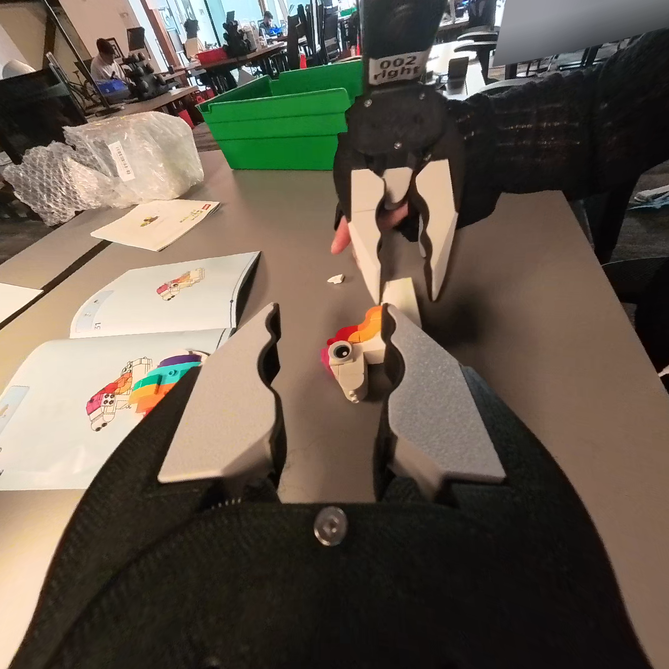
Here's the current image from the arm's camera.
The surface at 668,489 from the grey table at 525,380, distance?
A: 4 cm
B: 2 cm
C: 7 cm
C
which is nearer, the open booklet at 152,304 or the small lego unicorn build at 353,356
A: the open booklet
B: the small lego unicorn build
B
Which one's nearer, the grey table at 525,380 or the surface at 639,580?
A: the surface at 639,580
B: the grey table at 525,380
A
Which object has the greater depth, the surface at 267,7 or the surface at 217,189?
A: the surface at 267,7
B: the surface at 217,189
A
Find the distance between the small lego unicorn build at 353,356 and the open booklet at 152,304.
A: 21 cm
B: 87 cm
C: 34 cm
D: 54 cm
A
